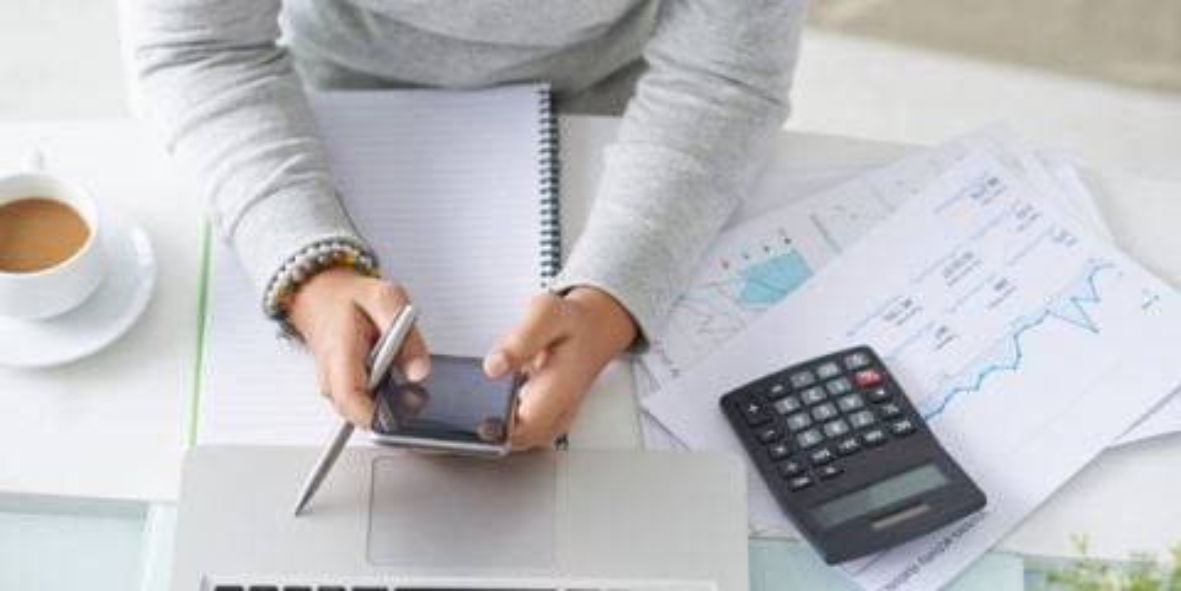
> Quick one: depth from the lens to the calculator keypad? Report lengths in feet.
5 feet
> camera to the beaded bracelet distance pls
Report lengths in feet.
5 feet
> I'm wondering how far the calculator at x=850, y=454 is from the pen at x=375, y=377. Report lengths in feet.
1 foot
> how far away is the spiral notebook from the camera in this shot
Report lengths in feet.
5 feet
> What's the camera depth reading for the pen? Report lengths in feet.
5 feet
